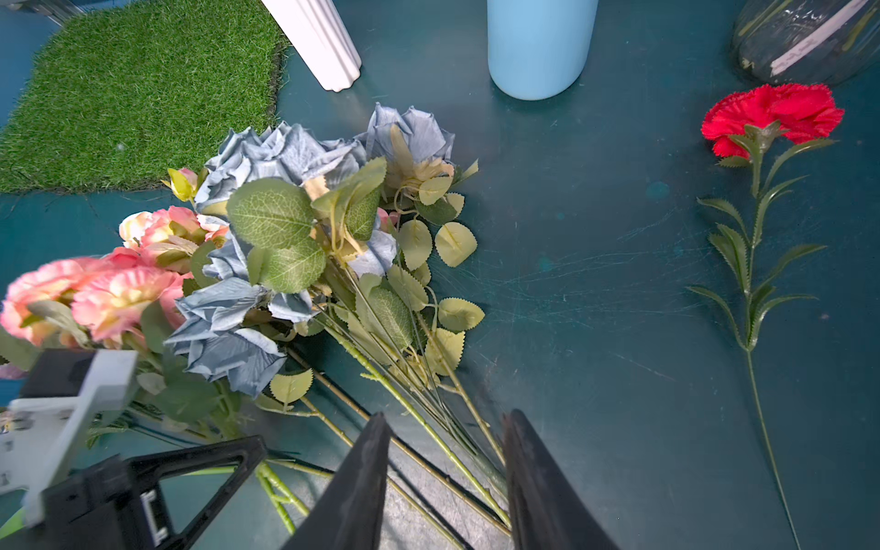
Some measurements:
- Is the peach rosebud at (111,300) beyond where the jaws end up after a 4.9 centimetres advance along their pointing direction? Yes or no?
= Yes
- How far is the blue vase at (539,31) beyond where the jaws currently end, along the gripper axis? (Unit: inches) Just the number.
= 9.7
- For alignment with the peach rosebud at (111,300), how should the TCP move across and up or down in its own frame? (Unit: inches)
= 9.4 left, then 1.4 down
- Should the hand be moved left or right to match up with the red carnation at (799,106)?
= right
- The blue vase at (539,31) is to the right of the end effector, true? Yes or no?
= Yes
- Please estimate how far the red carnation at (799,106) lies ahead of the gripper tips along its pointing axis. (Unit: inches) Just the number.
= 7.2
